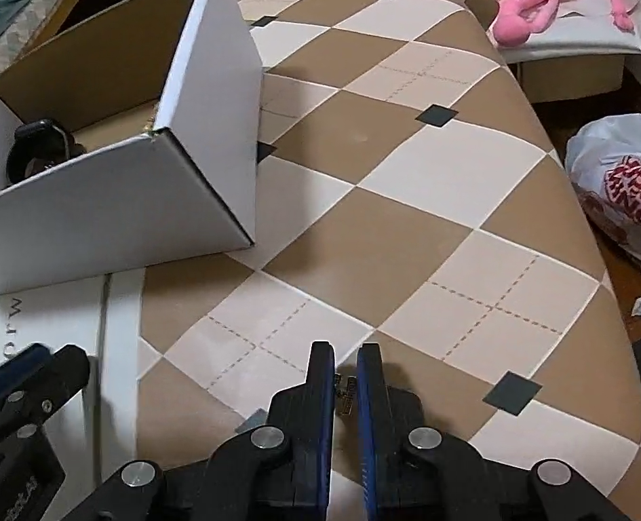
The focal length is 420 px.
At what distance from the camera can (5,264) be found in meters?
0.16

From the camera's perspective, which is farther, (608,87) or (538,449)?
(608,87)

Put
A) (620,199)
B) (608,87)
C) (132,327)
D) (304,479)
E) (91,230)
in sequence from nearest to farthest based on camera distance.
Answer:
(304,479)
(91,230)
(132,327)
(620,199)
(608,87)

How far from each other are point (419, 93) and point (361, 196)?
63mm

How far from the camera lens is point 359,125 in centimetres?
18.1

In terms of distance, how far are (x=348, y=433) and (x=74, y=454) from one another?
12.1 centimetres

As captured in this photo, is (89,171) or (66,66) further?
(66,66)

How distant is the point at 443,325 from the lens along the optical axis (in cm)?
13.5

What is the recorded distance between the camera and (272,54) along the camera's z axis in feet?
0.73

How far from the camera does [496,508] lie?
2.13 inches

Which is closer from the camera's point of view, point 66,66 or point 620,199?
point 66,66

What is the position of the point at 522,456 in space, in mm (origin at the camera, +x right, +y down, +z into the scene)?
(62, 62, 110)

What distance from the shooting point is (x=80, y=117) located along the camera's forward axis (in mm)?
231

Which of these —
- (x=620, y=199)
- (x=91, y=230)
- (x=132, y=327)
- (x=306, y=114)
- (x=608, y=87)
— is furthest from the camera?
(x=608, y=87)

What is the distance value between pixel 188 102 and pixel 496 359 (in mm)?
127

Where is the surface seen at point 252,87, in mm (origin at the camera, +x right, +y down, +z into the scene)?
(-34, -85, 193)

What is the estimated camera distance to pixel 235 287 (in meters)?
0.16

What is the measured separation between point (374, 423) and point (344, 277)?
0.247 ft

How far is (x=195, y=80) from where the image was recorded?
123 mm

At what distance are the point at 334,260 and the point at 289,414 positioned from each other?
0.254ft

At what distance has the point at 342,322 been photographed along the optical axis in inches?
5.69

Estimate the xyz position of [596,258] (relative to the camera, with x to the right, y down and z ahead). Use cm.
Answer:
(10.2, 0.0, 13.0)

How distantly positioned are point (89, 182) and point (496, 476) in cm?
13.6
